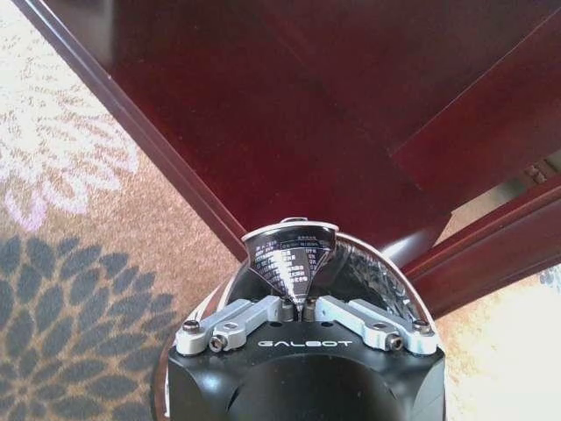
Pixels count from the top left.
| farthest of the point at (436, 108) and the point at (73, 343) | The point at (436, 108) |
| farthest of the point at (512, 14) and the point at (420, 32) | The point at (420, 32) |
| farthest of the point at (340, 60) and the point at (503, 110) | The point at (340, 60) |
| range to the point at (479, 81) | 602 mm |
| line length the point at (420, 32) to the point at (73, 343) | 746 mm |
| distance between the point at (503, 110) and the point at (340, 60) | 330 mm |
